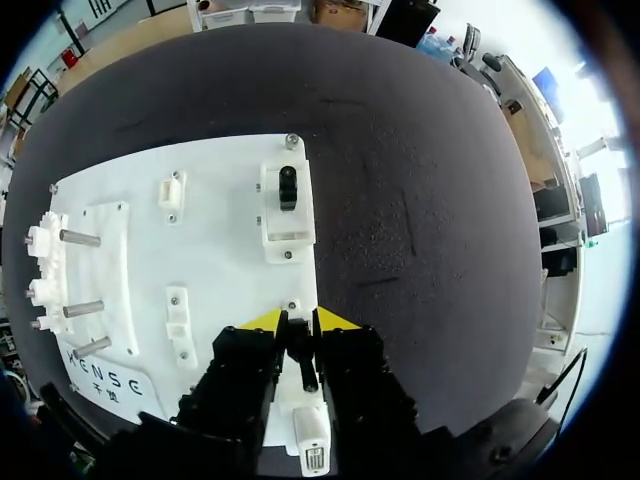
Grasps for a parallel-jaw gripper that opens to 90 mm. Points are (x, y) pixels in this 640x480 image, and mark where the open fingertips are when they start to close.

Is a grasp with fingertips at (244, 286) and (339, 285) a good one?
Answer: No

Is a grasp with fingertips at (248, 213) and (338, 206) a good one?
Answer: Yes

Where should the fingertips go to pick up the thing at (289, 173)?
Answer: [[267, 251], [312, 150]]

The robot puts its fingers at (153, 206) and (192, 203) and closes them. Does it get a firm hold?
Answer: Yes

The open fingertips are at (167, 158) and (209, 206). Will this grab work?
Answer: No

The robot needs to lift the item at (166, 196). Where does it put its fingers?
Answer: [[153, 198], [194, 196]]

